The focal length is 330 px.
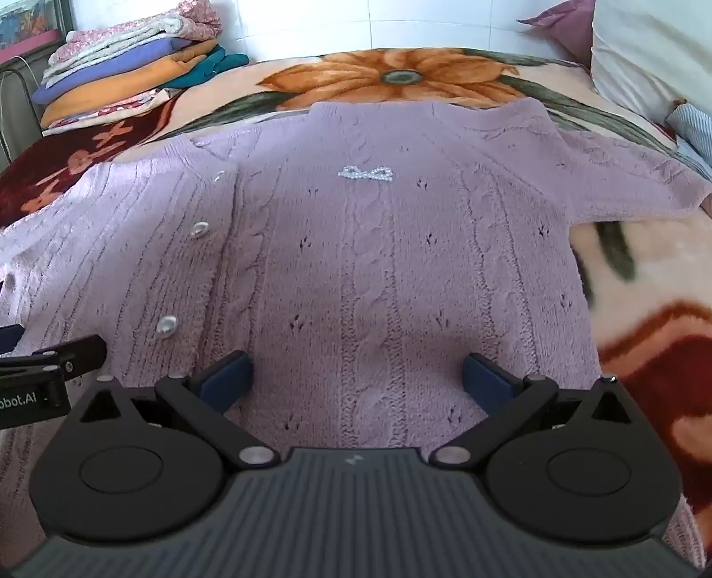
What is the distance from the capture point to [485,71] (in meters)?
0.501

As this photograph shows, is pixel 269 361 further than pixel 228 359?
Yes

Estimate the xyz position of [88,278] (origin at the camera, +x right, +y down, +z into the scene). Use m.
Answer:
(-0.183, 0.000, 0.173)

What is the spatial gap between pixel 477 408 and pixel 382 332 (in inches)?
2.12

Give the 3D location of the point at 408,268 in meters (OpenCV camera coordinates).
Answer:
(0.026, -0.005, 0.168)

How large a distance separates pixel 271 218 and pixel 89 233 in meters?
0.176

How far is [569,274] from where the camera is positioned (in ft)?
0.503

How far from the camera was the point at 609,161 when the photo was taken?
213 mm

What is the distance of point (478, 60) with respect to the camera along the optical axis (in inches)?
20.77

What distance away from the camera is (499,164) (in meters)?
0.212

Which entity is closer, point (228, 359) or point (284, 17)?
point (228, 359)

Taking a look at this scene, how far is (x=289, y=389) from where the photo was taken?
132 millimetres

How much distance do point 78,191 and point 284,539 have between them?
0.412 metres

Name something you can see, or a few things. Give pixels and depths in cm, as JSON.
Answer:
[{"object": "small pearl bow", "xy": [366, 174], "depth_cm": 21.7}]

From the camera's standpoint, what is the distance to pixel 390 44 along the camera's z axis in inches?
27.33

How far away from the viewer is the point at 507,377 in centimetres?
9.8

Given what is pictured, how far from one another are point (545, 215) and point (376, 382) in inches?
5.62

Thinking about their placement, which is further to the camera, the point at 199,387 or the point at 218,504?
the point at 199,387
